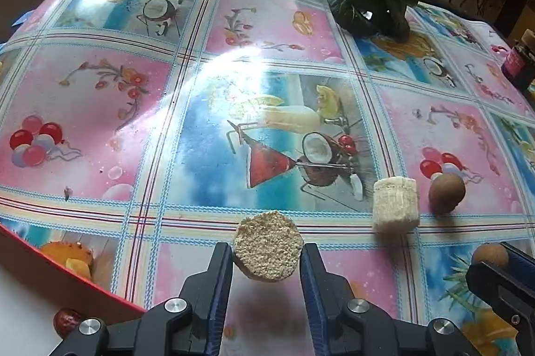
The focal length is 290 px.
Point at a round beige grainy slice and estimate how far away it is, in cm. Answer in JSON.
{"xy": [267, 245], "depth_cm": 11.5}
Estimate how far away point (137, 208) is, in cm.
15.1
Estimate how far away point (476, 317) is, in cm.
13.0
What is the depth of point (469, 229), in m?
0.161
